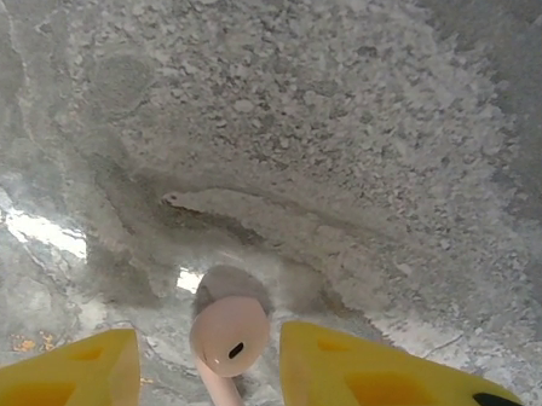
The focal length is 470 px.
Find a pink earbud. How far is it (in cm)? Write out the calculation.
Position in the image: (230, 331)
Opposite edges: (191, 343), (252, 364)
Size in pixels = √((252 − 191)² + (364 − 343)²) = 65 px
Actual size ≈ 1.3 cm
Depth = focal length × actual size / size in pixels = 470 × 1.3 / 65 = 9.4 cm
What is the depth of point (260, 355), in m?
0.11
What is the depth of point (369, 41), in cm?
8.4
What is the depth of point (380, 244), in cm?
9.7
